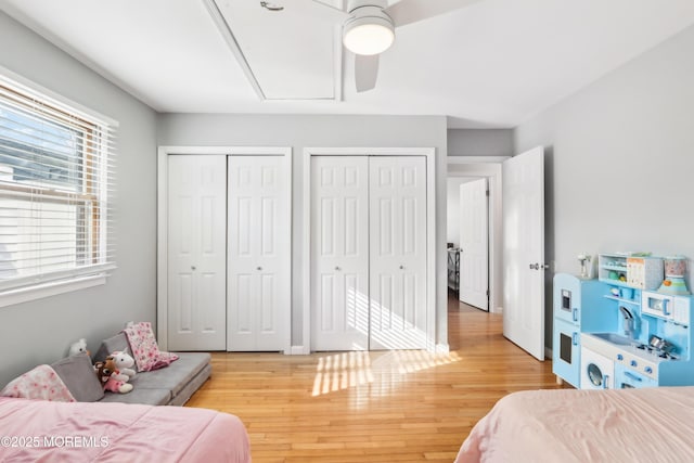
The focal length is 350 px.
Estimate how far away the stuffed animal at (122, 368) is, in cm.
246.5
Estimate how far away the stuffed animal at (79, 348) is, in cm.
236.5
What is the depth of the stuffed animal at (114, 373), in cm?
235.7
